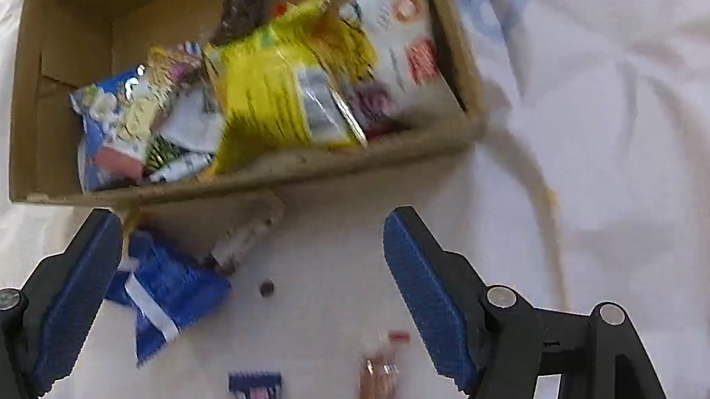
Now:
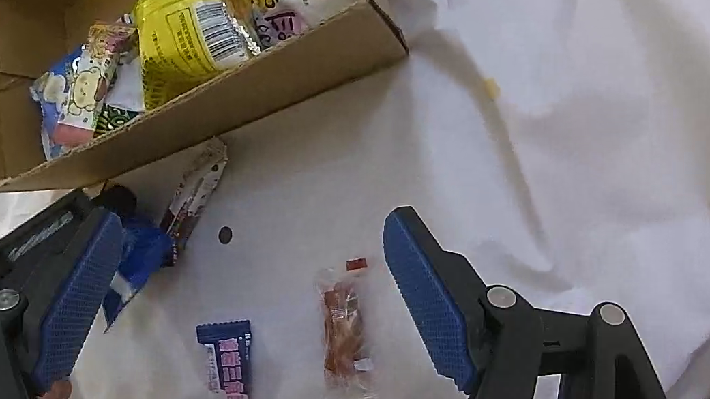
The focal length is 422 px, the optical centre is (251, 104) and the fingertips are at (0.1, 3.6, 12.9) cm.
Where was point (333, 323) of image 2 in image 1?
[368, 389]
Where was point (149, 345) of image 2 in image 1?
[172, 383]
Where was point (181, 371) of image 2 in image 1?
out of view
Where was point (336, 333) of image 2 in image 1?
[370, 398]
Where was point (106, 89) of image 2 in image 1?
[161, 119]
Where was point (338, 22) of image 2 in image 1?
[442, 128]
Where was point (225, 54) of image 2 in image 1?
[322, 128]
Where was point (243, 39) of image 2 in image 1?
[343, 117]
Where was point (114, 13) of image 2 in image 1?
[175, 37]
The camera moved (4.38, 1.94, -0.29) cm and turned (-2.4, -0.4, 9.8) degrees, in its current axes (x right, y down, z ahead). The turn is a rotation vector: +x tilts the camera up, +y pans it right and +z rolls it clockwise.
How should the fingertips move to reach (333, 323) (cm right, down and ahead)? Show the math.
In image 1: (368, 389)
Lens distortion: too large to triangulate
Depth ≈ 17.8 cm
Right of the camera ≈ 3.9 cm
Down from the camera ≈ 10.4 cm
From the fingertips = (right, down, depth) - fingertips = (3.9, 10.4, 17.8) - (0.1, 3.6, 12.9) = (3.8, 6.8, 4.9) cm
Between the fingers? no
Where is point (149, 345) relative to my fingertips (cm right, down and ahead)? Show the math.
In image 1: (172, 383)
Lens distortion: too large to triangulate
Depth ≈ 24.1 cm
Right of the camera ≈ -6.8 cm
Down from the camera ≈ 16.0 cm
From the fingertips = (right, down, depth) - fingertips = (-6.8, 16.0, 24.1) - (0.1, 3.6, 12.9) = (-6.9, 12.4, 11.2) cm
Between the fingers? no
